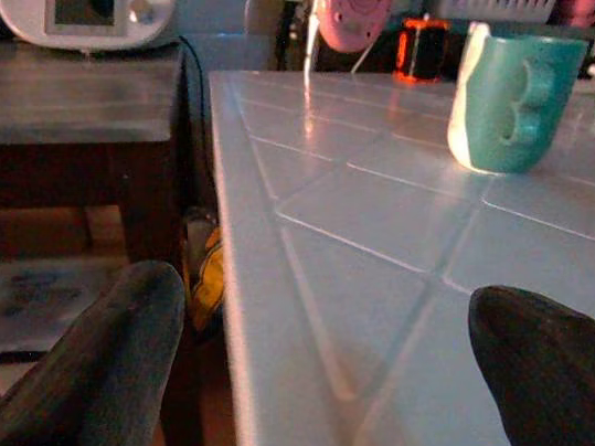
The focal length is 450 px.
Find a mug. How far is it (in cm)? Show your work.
Pixel: (516, 80)
Opposite edges: (456, 91), (562, 112)
Span in the image = sqrt((562 - 456)^2 + (112 - 91)^2) = 108 px
Physical span ≈ 7.0 cm
Depth = focal length * physical span / span in the image = 450 * 7.0 / 108 = 29.2 cm
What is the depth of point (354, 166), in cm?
33.2
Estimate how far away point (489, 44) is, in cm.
28.5
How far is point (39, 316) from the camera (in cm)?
82.7
